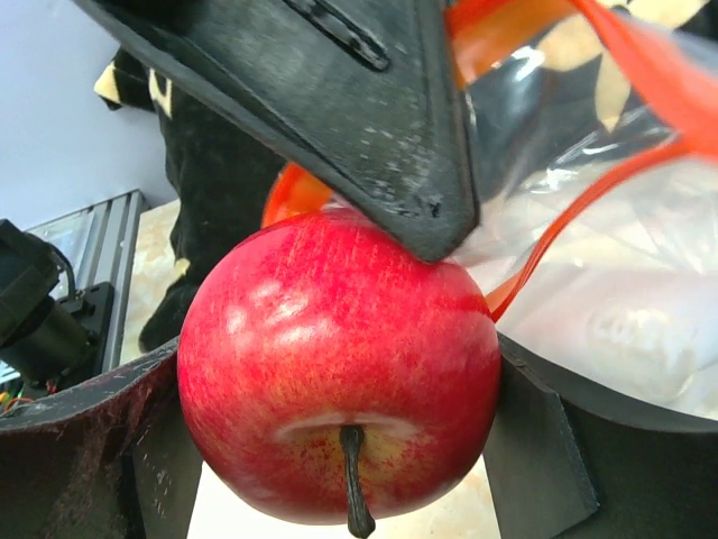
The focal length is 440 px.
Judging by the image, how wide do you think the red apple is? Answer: 0.069 meters
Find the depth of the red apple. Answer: 0.082 meters
